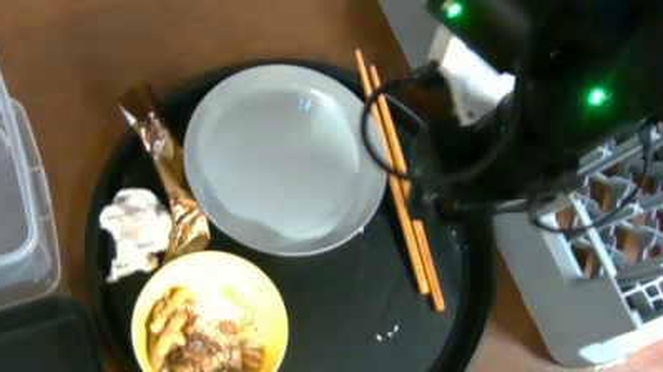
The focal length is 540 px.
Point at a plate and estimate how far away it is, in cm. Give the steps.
Location: (284, 181)
Edges: (251, 68), (311, 254)
Span in pixels = √((311 − 251)² + (254 − 68)²) = 195 px
Physical span ≈ 18.6 cm
Distance = focal length × physical span ÷ span in pixels = 540 × 18.6 ÷ 195 = 51.5 cm
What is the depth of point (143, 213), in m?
0.456
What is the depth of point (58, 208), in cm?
47.8
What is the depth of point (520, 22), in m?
0.266
